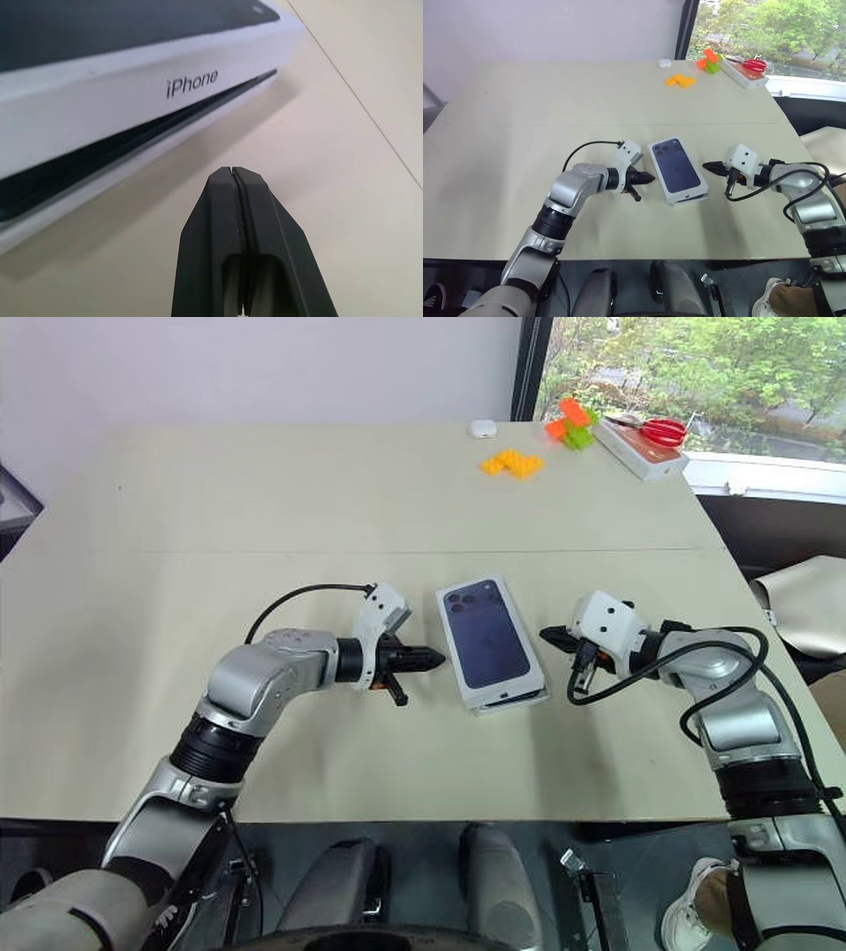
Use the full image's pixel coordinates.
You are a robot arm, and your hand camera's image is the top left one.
Query: For this image, determine the depth of the white box near column 26, row 227.
Options: 9.0 centimetres | 4.2 centimetres
Result: 9.0 centimetres
Query: Say the depth of the spot at pixel column 78, row 170.
Options: 9.2 centimetres | 18.0 centimetres | 69.4 centimetres | 35.4 centimetres
Result: 9.2 centimetres
Query: Distance between the spot at pixel column 78, row 108 and the white box near column 26, row 227 please
Options: 9.0 centimetres | 4.8 centimetres
Result: 4.8 centimetres
Query: What's the z-distance of the spot at pixel column 254, row 17 from the camera?
Options: 20.6 centimetres | 12.5 centimetres
Result: 12.5 centimetres
Query: Depth comparison between the spot at pixel column 218, row 115 and the spot at pixel column 78, row 108: which is farther?
Options: the spot at pixel column 78, row 108 | the spot at pixel column 218, row 115
Result: the spot at pixel column 218, row 115
